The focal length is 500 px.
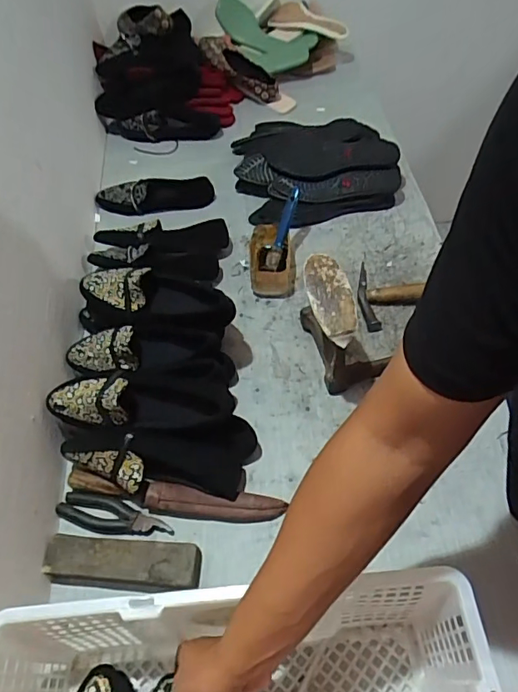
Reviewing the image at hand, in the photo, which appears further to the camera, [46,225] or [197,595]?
[46,225]

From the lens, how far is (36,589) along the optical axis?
0.634m

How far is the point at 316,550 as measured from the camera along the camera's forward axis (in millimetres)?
412

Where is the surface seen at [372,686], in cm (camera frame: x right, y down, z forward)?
(12.9, 38.5, 56.8)

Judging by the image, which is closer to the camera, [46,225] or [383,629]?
[383,629]

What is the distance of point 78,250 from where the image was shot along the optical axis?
957mm

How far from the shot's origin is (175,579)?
24.80 inches

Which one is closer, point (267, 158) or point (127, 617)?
point (127, 617)

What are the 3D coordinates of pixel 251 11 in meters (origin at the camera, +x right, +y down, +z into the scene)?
(-0.020, -0.830, 1.245)

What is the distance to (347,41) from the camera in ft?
3.946

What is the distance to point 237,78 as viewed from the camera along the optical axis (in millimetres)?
1202

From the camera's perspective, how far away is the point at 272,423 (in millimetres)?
771

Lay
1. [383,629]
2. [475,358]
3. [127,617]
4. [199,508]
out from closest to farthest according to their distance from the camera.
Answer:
[475,358] < [127,617] < [383,629] < [199,508]

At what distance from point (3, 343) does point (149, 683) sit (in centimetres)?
44.5

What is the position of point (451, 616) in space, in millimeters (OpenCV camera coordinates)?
(191, 268, 497)

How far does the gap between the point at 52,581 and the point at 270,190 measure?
0.771 m

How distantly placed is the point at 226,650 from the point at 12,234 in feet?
1.921

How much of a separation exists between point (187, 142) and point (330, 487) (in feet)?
3.251

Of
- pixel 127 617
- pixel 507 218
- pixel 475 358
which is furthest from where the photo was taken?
pixel 127 617

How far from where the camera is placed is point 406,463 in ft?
1.273

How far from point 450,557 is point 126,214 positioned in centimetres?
86.1

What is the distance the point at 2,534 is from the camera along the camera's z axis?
1.857ft

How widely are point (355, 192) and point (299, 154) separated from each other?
13.7 cm
